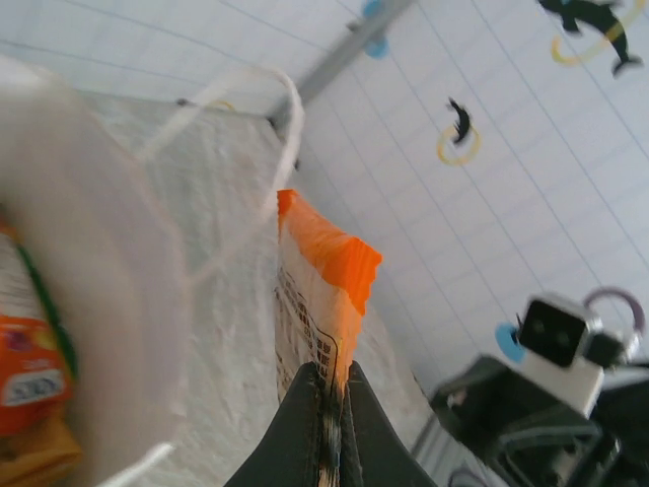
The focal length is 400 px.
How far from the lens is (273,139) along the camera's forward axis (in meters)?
0.852

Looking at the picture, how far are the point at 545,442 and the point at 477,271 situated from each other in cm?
57.1

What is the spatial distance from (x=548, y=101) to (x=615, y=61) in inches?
3.92

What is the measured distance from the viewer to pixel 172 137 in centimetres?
63.3

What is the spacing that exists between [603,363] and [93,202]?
33.3cm

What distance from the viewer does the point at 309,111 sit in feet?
2.940

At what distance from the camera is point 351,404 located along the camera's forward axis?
72mm

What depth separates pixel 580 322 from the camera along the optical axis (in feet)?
0.860

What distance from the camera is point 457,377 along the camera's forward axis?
265 mm

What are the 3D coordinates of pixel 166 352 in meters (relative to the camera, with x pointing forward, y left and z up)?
(0.196, 0.077, -0.053)

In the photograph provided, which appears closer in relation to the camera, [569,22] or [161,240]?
[161,240]

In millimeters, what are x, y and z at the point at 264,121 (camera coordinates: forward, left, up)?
(862, 129, 269)

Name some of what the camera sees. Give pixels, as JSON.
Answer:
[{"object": "packet", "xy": [316, 293]}]

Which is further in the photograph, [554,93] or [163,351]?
[554,93]

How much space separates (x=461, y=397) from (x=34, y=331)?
0.857 feet

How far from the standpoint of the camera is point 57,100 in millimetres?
202

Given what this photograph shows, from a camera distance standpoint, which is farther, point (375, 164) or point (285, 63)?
point (375, 164)

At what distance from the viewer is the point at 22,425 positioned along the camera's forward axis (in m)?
0.209
